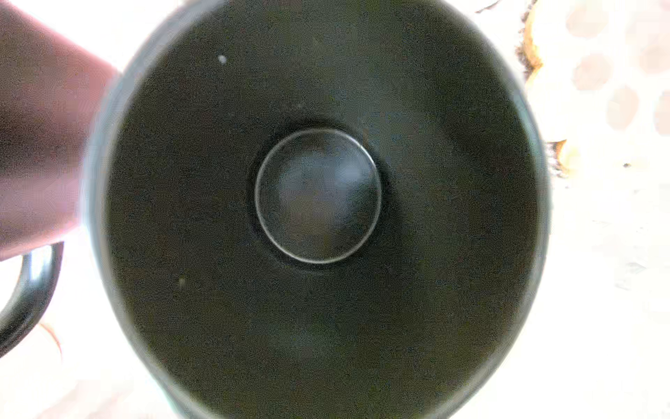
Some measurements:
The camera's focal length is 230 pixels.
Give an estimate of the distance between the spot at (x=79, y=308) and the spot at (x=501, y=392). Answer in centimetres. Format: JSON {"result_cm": 28.0}
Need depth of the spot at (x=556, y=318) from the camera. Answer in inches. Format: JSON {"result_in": 6.0}
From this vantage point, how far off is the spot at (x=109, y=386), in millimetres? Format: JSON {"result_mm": 155}
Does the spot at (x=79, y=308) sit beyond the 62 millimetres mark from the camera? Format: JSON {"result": true}
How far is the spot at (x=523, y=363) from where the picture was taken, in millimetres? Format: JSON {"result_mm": 156}
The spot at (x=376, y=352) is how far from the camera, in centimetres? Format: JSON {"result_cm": 7.0}
